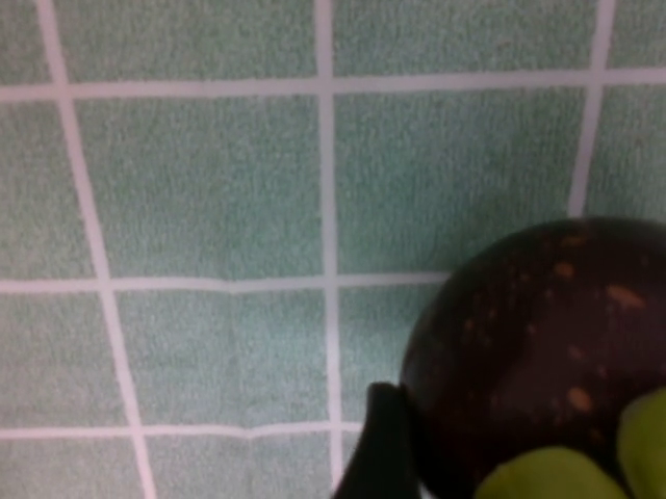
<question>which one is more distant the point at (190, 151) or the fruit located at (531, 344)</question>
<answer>The point at (190, 151).</answer>
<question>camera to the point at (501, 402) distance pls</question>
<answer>8.9 centimetres.</answer>
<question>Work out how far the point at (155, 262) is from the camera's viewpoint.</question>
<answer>13.7 centimetres.</answer>
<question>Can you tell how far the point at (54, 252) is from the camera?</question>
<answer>13.6 centimetres.</answer>
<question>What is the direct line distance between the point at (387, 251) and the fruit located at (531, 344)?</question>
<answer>5.1 centimetres.</answer>
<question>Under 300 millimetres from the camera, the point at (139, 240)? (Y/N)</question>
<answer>Y.</answer>
